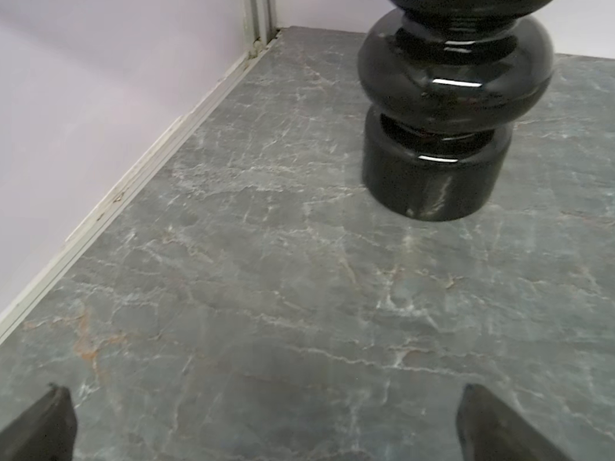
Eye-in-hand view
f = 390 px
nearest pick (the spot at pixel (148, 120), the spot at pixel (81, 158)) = The spot at pixel (81, 158).
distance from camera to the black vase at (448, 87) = 8.2 in.
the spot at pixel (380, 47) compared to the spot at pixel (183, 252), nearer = The spot at pixel (380, 47).
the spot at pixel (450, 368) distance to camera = 8.6 in.
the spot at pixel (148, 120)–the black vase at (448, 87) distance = 11.1 in.
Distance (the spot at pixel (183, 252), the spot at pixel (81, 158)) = 5.2 in.
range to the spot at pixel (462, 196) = 10.3 in.
